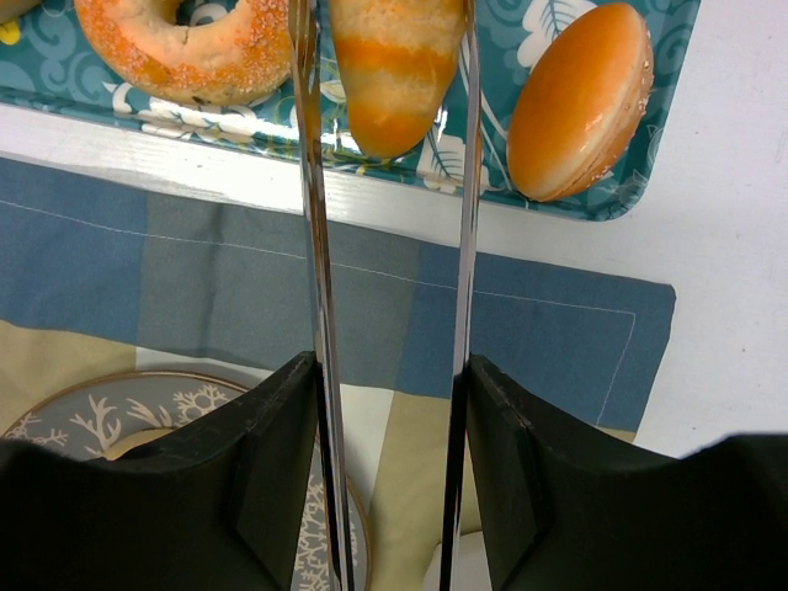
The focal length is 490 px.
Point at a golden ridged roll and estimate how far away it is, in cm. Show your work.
Location: (392, 62)
Opposite edges: (340, 80), (452, 80)
Size in pixels = 452 - 340 = 112 px
Physical size ≈ 4.9 cm
Depth = focal length × physical size / size in pixels = 490 × 4.9 / 112 = 21.4 cm
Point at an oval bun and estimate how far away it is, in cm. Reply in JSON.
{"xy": [579, 99], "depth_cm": 19.1}
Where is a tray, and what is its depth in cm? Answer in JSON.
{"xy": [499, 86], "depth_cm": 23.3}
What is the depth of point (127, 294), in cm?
24.4
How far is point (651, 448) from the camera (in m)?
0.273
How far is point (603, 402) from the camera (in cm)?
26.4
